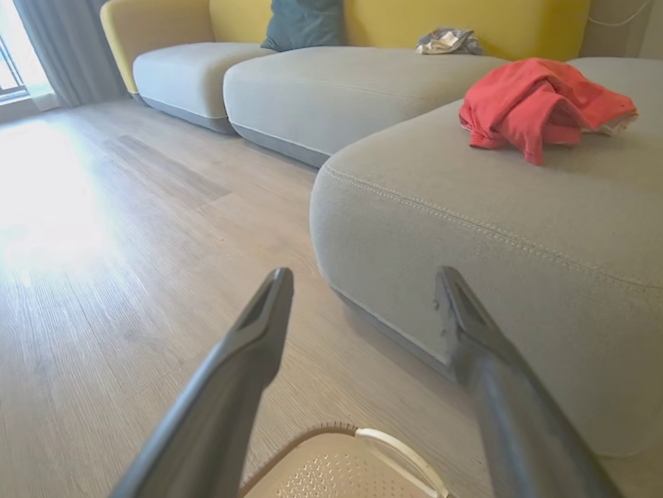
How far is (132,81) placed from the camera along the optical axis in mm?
2377

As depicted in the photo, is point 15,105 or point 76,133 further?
point 15,105

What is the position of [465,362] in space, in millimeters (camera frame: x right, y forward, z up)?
(31, 82, -27)

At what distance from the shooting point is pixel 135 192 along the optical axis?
1407 millimetres

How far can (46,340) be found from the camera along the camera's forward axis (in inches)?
32.65

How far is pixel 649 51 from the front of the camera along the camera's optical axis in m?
1.145

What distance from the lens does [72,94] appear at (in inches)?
110.15

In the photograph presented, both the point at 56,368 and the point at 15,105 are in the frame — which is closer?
the point at 56,368

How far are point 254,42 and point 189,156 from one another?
770 millimetres

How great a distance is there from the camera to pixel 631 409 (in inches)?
12.77

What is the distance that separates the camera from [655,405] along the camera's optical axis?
31.3 centimetres

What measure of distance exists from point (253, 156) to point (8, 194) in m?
0.975

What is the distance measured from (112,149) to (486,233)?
6.462ft

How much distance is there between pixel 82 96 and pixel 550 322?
11.378 ft

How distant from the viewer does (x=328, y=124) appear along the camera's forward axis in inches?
45.06

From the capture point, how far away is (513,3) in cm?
105.6

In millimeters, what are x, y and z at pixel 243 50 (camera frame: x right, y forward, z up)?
(-420, 1751, 953)

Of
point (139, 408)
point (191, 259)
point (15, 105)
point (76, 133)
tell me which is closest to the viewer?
point (139, 408)

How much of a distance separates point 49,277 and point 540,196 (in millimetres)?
1168

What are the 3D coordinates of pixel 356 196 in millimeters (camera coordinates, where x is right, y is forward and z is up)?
(36, 525, 77)

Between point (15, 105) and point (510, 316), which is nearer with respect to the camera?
point (510, 316)

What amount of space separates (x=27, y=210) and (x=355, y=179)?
1428 millimetres

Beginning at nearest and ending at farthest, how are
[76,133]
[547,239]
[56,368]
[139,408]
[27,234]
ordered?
[547,239]
[139,408]
[56,368]
[27,234]
[76,133]
